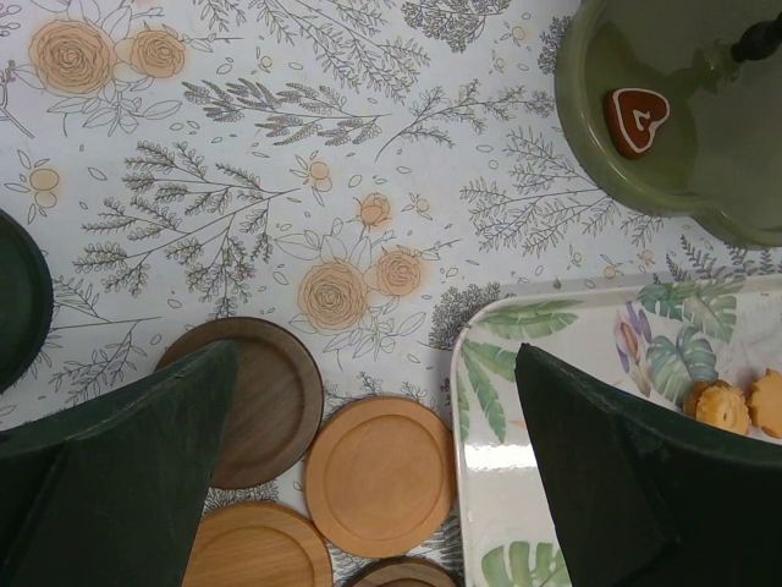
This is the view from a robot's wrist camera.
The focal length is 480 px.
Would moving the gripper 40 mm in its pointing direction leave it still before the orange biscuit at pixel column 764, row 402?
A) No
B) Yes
B)

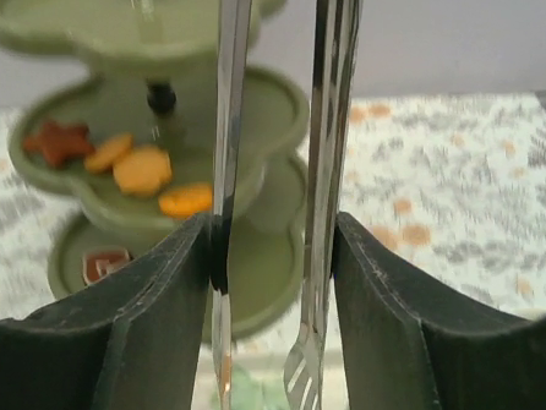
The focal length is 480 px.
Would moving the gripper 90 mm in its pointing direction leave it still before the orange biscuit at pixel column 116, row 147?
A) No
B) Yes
B)

